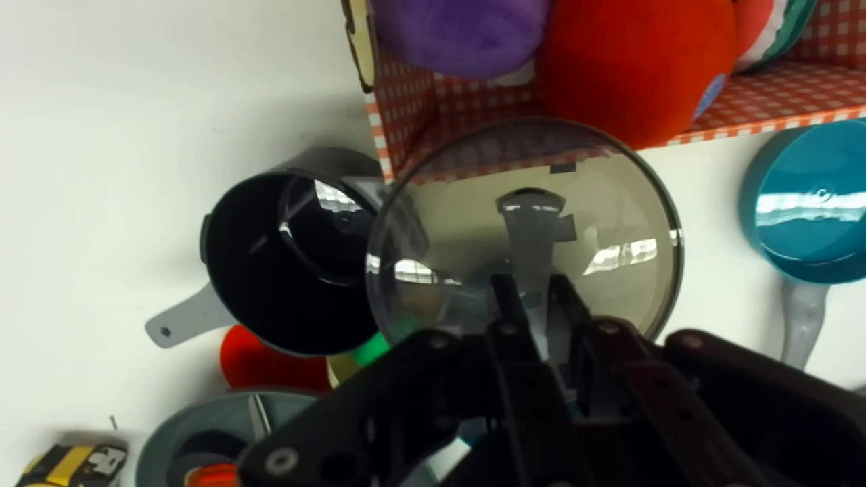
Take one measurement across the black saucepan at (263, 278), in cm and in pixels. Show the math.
Actual span ≈ 10.2 cm
Edges: (261, 340), (268, 171)
Span in pixels = √((268 − 261)² + (340 − 171)²) = 169 px
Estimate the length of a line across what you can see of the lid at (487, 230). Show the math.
Actual span ≈ 10.9 cm
Edges: (373, 233), (679, 227)
Span in pixels = √((679 − 373)² + (233 − 227)²) = 306 px
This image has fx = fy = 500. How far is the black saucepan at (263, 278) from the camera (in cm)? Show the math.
Depth = focal length × actual span / span in pixels = 500 × 10.2 / 169 = 30.2 cm
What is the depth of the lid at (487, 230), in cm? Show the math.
Depth = focal length × actual span / span in pixels = 500 × 10.9 / 306 = 17.8 cm
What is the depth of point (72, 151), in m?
0.346
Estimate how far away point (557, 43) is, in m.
0.198
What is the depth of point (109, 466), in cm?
42.1
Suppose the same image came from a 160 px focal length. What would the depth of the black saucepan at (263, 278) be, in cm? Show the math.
Depth = focal length × actual span / span in pixels = 160 × 10.2 / 169 = 9.7 cm
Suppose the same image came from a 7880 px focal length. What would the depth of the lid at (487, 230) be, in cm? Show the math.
Depth = focal length × actual span / span in pixels = 7880 × 10.9 / 306 = 280.7 cm
